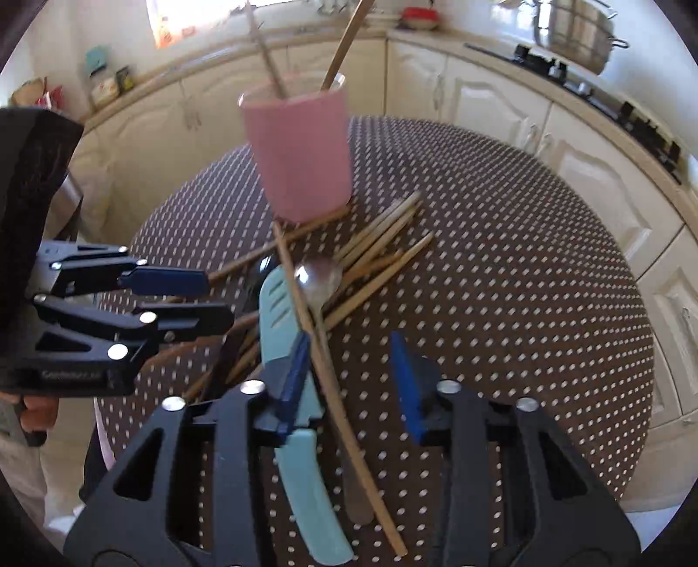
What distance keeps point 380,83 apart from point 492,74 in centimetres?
64.3

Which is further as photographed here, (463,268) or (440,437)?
(463,268)

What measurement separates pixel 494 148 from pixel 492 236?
7.11 inches

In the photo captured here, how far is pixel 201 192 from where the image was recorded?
0.27 m

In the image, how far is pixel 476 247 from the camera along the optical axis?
207 mm

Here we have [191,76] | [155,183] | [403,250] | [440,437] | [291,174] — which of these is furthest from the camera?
[155,183]

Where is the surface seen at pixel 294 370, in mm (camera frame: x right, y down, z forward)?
(-20, 36, 89)

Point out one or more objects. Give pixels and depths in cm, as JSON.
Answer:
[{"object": "spoon", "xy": [318, 279], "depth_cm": 17.6}]

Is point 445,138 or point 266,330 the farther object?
point 445,138

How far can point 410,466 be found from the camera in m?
0.12

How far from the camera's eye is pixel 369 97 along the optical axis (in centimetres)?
105.6

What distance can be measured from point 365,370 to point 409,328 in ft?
0.13

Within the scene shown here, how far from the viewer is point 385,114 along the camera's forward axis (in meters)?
1.16

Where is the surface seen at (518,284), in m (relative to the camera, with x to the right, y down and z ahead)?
(0.136, 0.013, 0.187)

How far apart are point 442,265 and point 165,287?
0.639 ft

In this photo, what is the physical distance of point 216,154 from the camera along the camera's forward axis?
98.7cm

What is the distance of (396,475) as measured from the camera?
0.12 meters

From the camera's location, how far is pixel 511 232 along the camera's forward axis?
21.5 cm
